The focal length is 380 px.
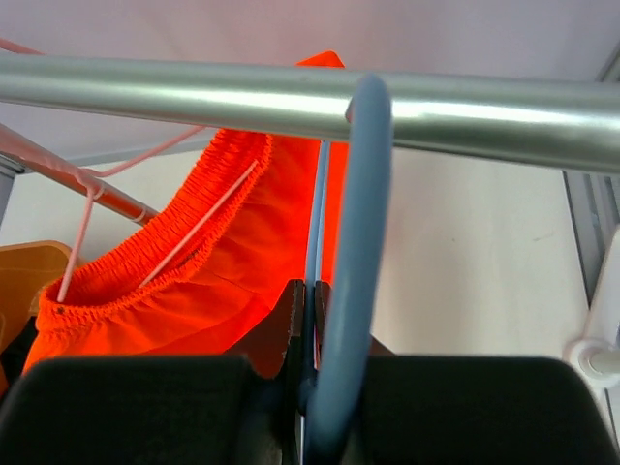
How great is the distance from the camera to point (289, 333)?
8.8 cm

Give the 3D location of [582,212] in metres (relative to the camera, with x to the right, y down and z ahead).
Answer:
(0.382, -0.034, 0.533)

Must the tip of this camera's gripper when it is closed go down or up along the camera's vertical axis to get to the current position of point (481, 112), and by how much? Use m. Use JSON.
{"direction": "up", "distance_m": 0.044}

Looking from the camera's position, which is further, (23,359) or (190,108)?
(23,359)

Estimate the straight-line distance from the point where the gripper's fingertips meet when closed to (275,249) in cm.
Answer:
29.7

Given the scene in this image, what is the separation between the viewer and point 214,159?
13.15 inches

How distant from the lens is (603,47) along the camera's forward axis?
1.669ft

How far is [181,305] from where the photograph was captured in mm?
396

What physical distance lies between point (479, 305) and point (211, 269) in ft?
1.21

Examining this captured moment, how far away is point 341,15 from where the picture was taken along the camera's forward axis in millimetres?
471

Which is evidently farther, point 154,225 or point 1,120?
point 1,120

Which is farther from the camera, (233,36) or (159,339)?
(233,36)

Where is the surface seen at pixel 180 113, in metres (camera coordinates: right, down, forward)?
(-0.040, -0.037, 0.115)

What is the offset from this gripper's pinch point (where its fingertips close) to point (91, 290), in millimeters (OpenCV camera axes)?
(-190, 27, 176)

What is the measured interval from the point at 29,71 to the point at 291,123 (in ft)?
0.35

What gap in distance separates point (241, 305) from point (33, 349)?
0.23 m

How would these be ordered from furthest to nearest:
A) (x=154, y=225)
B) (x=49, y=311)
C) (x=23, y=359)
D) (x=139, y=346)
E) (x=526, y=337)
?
(x=23, y=359), (x=526, y=337), (x=139, y=346), (x=154, y=225), (x=49, y=311)

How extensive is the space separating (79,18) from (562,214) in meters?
0.70

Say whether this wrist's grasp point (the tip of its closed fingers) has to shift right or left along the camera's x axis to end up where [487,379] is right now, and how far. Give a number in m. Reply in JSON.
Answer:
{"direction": "right", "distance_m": 0.016}

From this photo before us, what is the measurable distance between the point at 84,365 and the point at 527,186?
0.63 meters

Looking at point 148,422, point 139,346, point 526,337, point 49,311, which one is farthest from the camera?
point 526,337

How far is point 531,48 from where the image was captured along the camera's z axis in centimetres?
51.4

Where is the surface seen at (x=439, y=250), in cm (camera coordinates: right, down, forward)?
(18.7, 2.1, 56.5)

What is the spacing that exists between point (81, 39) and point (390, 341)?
601 mm

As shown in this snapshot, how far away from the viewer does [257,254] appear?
42.8 centimetres

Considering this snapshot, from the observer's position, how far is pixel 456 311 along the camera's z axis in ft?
1.75

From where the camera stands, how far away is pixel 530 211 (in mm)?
547
